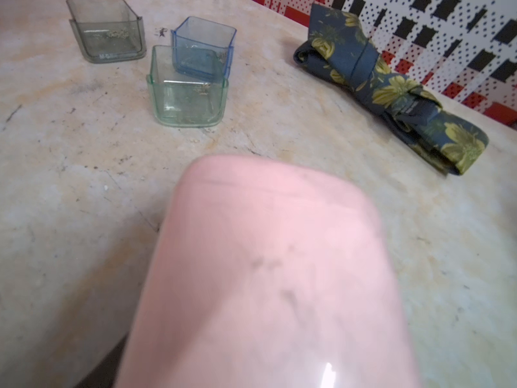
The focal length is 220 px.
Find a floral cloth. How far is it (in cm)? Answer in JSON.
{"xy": [338, 54], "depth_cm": 22.8}
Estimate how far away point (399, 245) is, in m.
0.15
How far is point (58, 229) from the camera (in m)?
0.12
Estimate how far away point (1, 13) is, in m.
0.21
